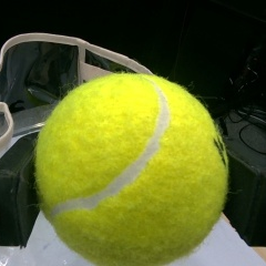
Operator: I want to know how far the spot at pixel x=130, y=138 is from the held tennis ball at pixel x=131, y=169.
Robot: About 0.8 cm, straight-line.
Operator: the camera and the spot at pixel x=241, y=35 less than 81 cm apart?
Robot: Nope
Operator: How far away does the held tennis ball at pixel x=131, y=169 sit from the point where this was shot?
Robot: It's about 6.2 cm away.
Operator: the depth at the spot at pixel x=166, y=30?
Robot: Its depth is about 130.6 cm.
